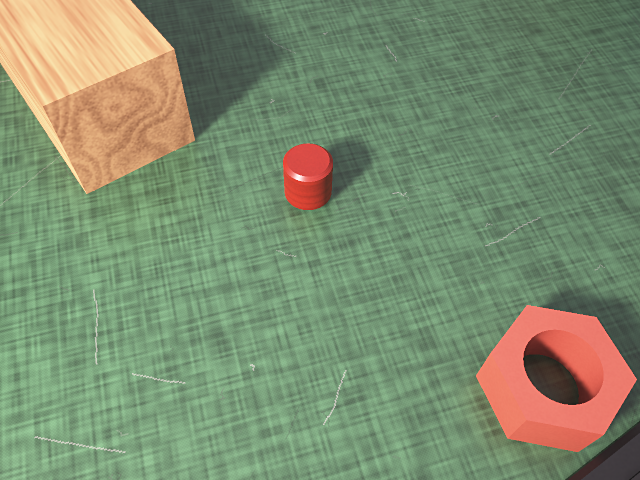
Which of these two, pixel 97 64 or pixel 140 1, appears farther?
pixel 140 1

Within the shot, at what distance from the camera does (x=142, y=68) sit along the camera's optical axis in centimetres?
21.9

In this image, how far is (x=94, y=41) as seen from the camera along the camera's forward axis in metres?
0.22

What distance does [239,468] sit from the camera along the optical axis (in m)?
0.19

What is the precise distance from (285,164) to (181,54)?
103 mm

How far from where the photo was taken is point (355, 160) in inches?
10.16

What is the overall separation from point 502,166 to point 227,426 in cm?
15.4

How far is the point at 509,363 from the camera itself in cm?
18.8

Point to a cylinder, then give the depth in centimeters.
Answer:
[308, 176], 22.6 centimeters

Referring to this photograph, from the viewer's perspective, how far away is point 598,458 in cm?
18.0

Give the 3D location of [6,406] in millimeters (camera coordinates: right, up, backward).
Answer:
(-103, -54, -199)

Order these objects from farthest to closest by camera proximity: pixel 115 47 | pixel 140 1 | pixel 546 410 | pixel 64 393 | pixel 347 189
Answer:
pixel 140 1, pixel 347 189, pixel 115 47, pixel 64 393, pixel 546 410

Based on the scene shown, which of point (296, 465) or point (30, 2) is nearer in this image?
point (296, 465)

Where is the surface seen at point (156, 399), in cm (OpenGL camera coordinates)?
(-5.4, -5.3, -20.1)

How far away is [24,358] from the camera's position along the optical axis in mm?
208

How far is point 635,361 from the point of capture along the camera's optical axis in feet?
0.69
